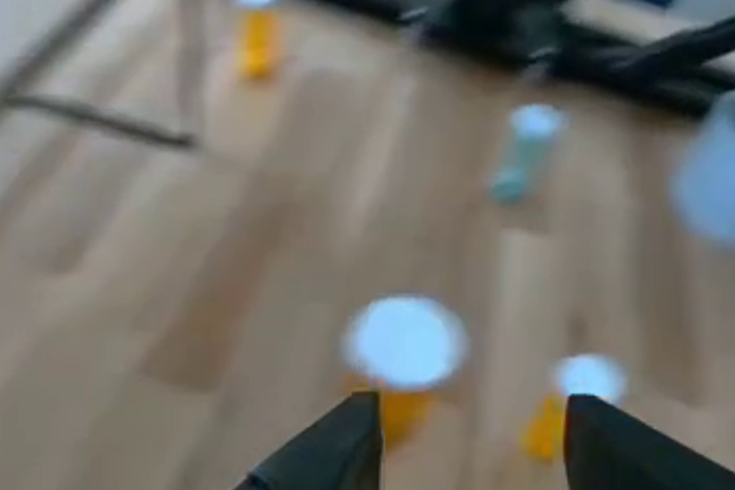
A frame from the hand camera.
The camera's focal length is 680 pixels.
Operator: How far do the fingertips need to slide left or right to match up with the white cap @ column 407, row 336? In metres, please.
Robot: Left 0.018 metres.
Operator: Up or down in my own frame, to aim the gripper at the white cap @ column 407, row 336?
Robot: Down.
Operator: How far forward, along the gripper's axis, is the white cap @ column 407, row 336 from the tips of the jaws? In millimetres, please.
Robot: 173 millimetres.
